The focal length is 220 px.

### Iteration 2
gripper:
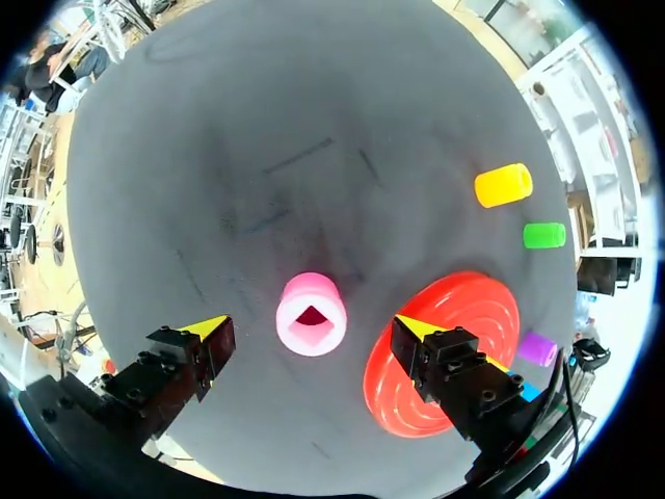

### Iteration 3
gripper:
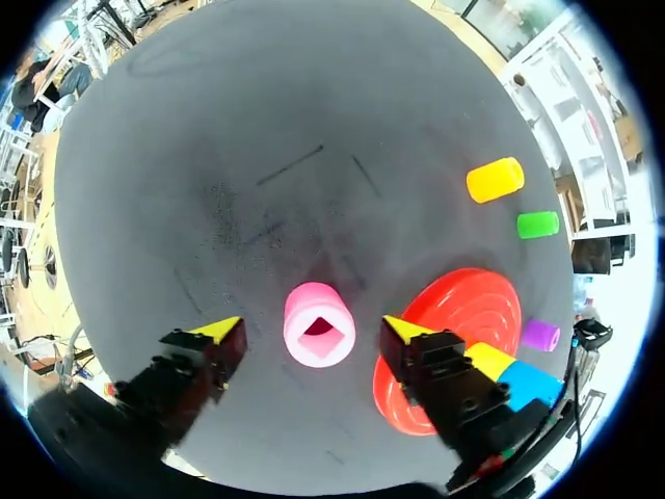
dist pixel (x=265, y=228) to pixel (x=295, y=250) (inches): 1
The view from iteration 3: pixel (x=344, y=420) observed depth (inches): 6
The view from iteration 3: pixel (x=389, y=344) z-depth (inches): 4
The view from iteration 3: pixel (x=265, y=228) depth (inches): 6
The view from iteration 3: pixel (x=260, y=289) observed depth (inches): 6
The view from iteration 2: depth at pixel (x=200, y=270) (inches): 6
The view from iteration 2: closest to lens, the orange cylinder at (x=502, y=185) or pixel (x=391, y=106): orange cylinder at (x=502, y=185)
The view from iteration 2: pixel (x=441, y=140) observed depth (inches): 6
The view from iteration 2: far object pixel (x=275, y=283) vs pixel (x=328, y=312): pixel (x=275, y=283)
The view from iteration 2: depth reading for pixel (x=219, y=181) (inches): 6
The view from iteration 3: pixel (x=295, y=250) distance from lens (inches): 6
